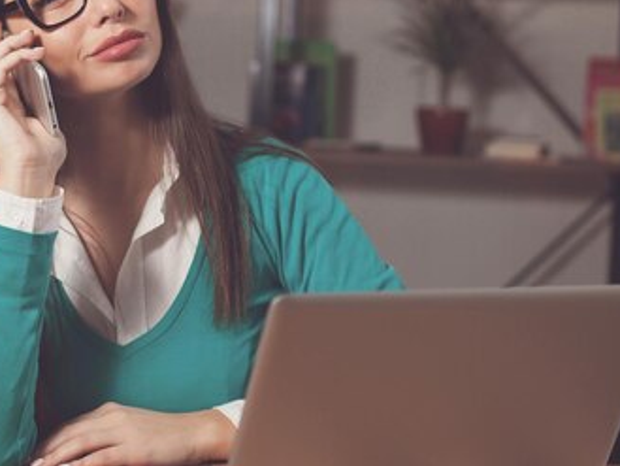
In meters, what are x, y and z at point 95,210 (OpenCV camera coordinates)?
(-0.27, -0.03, 1.77)

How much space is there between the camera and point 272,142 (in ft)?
6.17

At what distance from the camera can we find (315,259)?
178 cm

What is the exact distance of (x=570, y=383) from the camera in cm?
108

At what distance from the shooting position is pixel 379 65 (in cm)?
384

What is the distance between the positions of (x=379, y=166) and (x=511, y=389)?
2836 mm

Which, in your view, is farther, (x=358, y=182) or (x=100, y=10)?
(x=358, y=182)

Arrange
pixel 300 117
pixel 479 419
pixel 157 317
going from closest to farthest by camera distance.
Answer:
pixel 479 419 < pixel 157 317 < pixel 300 117

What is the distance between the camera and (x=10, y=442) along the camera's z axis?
1.35 meters

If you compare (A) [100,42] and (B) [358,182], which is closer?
(A) [100,42]

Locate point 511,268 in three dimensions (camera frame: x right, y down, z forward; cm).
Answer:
(54, 10, 387)

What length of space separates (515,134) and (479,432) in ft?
9.26

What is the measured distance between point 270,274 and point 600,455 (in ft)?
2.41

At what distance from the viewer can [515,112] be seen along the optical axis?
3817mm

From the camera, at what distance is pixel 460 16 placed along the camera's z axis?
3.71 meters

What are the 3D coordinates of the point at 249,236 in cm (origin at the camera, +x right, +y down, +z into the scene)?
(-8, 0, 177)

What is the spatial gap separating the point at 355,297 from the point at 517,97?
2.93 meters

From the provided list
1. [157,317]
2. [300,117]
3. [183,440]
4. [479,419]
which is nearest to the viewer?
[479,419]

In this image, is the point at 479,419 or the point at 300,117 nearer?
the point at 479,419

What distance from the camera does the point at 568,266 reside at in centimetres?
388

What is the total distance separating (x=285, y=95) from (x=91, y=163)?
5.98ft

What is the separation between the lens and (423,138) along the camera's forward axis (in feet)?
11.9

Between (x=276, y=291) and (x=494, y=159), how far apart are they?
1788 millimetres
